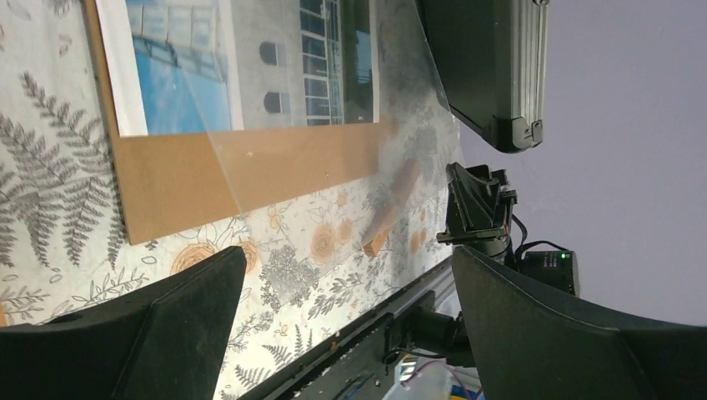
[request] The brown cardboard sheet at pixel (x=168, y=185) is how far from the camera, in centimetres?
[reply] 21.7 centimetres.
